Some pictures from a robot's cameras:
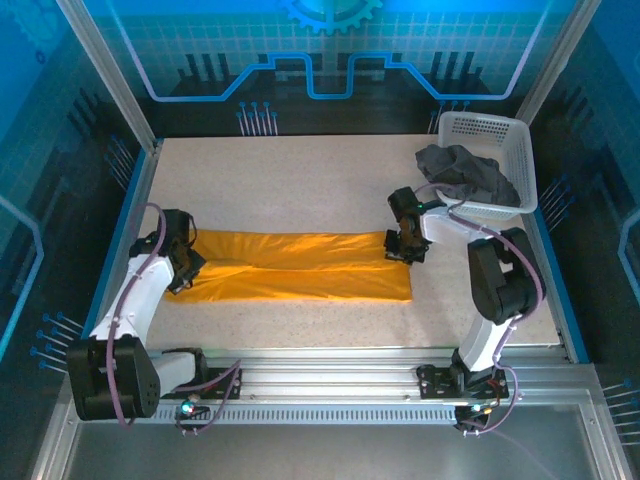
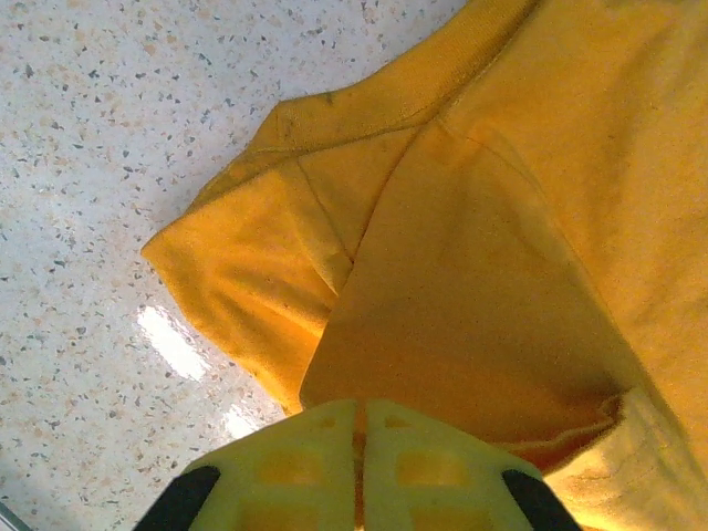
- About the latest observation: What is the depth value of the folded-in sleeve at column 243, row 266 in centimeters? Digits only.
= 15.8
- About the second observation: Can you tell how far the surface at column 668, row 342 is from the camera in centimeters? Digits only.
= 18.3
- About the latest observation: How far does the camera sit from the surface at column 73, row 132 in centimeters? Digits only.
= 16.2
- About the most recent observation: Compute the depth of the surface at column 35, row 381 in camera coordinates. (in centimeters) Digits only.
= 17.2
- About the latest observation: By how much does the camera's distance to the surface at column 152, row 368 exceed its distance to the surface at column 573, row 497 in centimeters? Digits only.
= 6.5
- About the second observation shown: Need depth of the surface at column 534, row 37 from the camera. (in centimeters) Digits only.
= 15.8
